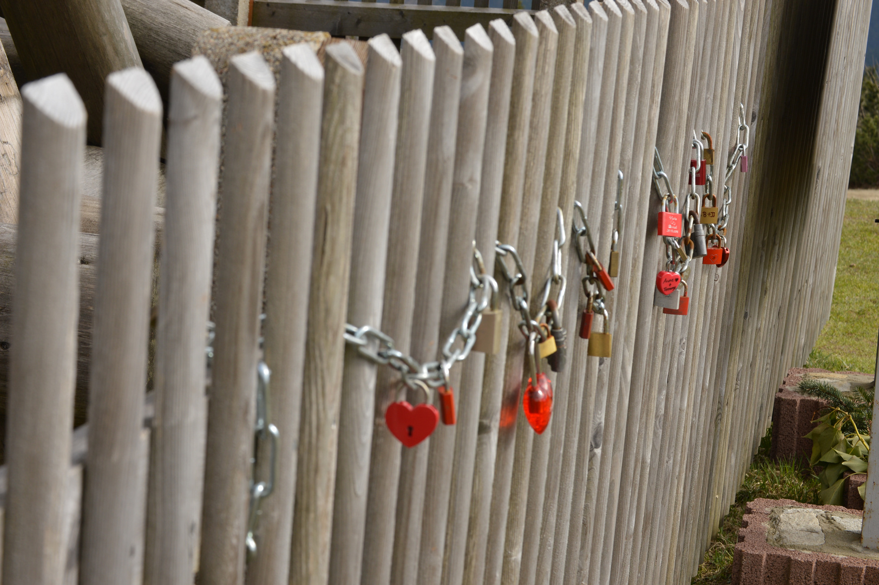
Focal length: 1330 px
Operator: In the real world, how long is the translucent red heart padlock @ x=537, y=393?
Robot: 0.10m
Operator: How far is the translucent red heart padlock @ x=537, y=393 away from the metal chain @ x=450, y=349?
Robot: 0.15m
